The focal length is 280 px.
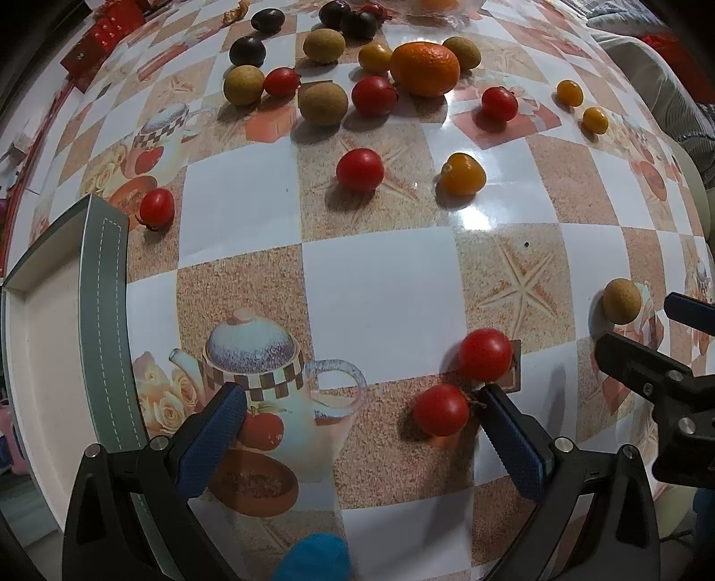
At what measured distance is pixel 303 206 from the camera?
116 mm

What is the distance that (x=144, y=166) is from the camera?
121mm

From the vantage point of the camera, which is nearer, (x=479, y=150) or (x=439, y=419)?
(x=439, y=419)

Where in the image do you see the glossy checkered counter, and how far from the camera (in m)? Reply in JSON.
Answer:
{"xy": [380, 286], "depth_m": 0.113}

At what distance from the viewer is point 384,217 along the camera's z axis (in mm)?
116

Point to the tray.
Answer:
(103,322)

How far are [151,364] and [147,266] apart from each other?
0.05 meters

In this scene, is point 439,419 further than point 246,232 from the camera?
No

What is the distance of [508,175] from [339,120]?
91 mm

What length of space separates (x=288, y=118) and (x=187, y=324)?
0.12 meters

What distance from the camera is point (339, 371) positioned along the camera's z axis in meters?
0.11

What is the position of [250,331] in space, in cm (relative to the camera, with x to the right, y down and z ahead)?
(-4.7, 1.1, 11.2)

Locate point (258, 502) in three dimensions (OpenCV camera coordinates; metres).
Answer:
(-0.051, 0.098, 0.105)

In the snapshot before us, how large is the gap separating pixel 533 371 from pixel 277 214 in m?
0.14

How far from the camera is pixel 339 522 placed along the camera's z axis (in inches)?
4.09

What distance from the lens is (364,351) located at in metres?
0.11

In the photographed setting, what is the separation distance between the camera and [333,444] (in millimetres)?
108

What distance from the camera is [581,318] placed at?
112 mm
